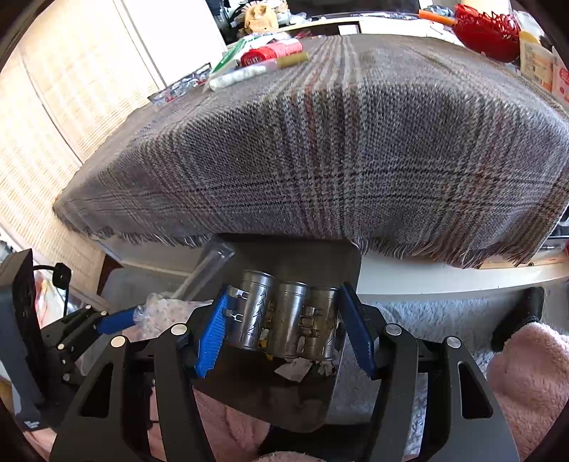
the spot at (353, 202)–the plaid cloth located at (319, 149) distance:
5.5 centimetres
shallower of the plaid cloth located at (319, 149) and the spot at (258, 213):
the plaid cloth located at (319, 149)
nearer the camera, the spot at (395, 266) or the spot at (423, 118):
the spot at (423, 118)
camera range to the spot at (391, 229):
17.7 centimetres
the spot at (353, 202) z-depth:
16.1 centimetres
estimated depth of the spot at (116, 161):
17.2 centimetres
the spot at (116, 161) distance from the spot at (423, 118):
26.7 centimetres
